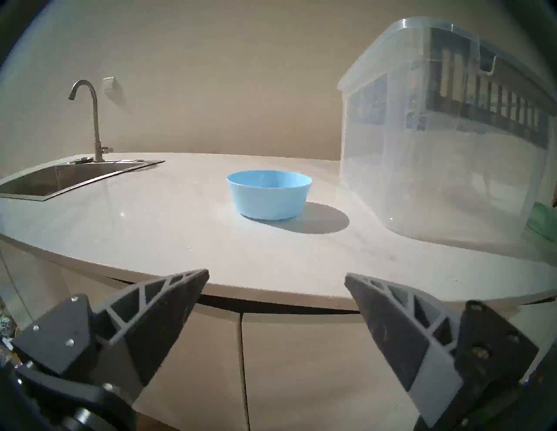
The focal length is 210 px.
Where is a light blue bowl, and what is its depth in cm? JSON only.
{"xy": [264, 195], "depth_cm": 24.6}
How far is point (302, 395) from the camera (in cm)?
16.6
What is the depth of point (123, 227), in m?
0.236
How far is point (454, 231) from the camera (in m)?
0.231
